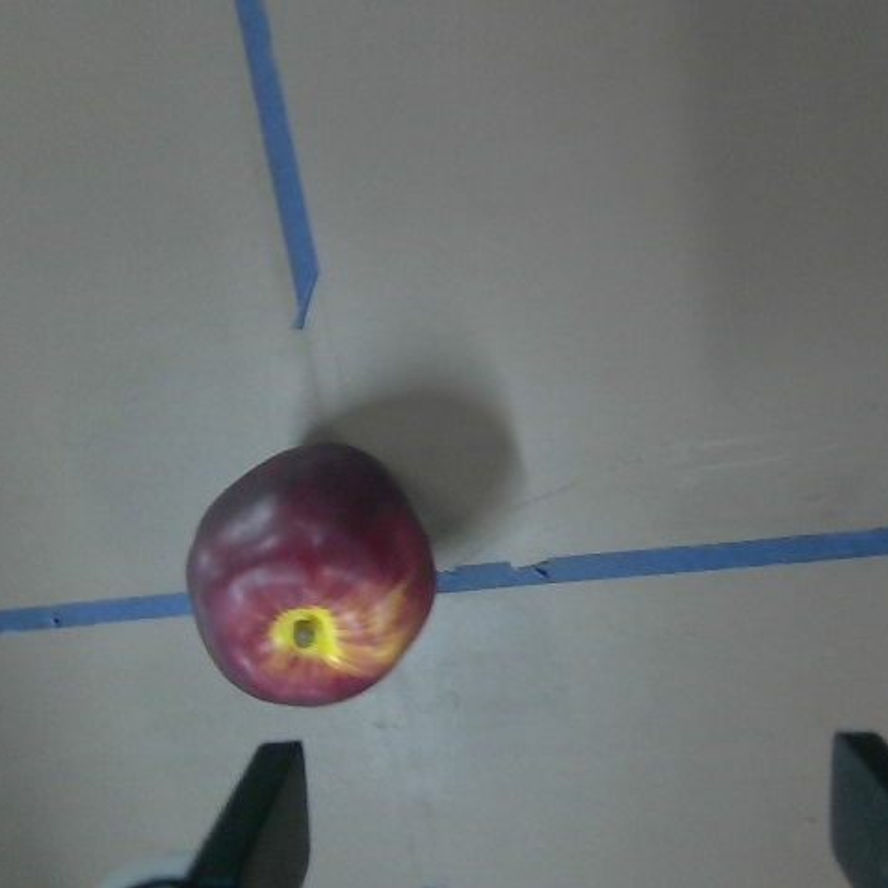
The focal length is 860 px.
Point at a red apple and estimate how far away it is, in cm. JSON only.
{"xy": [307, 565], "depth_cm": 25.5}
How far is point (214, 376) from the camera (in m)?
0.311
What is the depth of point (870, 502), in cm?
28.7
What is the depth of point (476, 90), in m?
0.271
